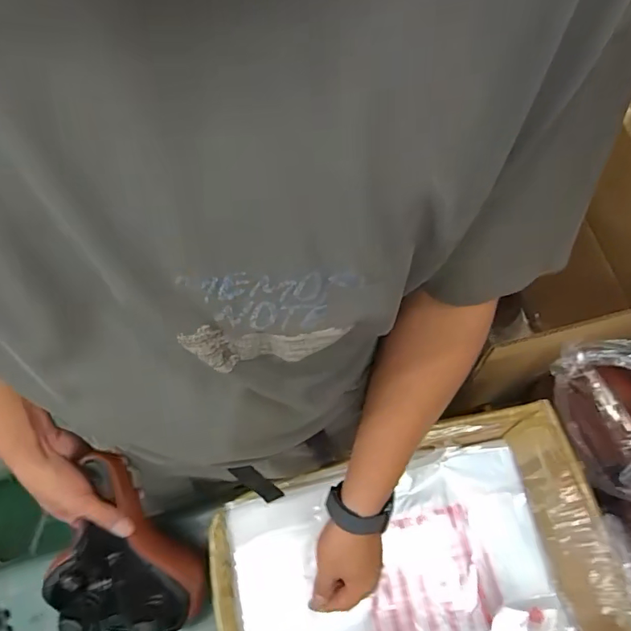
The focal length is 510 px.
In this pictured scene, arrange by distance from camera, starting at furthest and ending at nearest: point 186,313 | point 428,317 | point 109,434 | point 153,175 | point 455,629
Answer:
point 455,629, point 428,317, point 109,434, point 186,313, point 153,175

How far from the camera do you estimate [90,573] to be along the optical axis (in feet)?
1.697

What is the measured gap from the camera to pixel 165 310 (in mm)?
243

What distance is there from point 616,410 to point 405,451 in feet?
0.803

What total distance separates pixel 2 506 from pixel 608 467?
1545 millimetres

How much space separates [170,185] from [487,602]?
2.068 feet

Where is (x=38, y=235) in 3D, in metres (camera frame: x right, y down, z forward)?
(-0.108, -0.029, 0.211)

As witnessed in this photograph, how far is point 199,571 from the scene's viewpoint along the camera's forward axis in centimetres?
59.1

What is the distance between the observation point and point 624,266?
2.545ft

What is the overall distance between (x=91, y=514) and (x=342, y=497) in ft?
0.907

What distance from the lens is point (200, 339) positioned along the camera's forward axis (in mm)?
258

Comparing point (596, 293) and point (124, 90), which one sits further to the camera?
point (596, 293)

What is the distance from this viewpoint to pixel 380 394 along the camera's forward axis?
18.56 inches

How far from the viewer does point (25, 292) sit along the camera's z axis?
240mm

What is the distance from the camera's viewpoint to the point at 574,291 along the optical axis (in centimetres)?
91.1

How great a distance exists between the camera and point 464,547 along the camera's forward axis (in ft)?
2.043

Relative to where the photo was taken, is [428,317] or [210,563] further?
[210,563]

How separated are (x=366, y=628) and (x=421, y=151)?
1.954 feet

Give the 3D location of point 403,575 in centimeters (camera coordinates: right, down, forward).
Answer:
(11.6, 34.3, 61.7)

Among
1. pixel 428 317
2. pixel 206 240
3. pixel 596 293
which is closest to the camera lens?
pixel 206 240

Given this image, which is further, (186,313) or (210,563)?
(210,563)

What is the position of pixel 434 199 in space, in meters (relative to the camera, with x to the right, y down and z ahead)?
(0.052, -0.048, 0.228)
